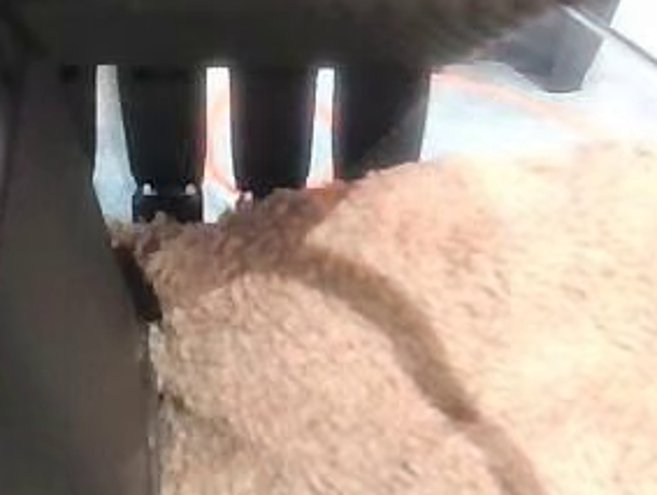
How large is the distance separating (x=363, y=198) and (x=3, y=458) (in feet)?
0.226

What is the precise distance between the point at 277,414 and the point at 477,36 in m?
0.056

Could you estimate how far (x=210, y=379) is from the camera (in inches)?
3.90

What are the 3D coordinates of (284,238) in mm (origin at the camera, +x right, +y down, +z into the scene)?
(-7, -1, 109)

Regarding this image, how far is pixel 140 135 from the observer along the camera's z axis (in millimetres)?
117

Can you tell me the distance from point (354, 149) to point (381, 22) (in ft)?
0.187

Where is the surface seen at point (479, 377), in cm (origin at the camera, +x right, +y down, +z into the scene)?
(2.2, 1.9, 10.8)

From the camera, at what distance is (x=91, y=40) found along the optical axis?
0.191ft

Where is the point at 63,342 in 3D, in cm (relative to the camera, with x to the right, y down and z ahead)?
(-2.4, 0.9, 6.1)

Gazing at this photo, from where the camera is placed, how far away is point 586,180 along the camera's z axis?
12.5 cm

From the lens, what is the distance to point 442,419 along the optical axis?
0.105m

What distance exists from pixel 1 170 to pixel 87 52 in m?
0.015

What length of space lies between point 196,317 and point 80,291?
0.125ft

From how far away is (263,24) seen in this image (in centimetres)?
6.1

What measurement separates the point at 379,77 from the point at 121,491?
71 mm

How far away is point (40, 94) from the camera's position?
0.188 feet

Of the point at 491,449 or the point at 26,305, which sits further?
the point at 491,449

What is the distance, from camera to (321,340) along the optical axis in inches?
4.07

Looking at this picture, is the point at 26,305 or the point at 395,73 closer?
the point at 26,305

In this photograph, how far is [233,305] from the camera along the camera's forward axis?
10.3 centimetres
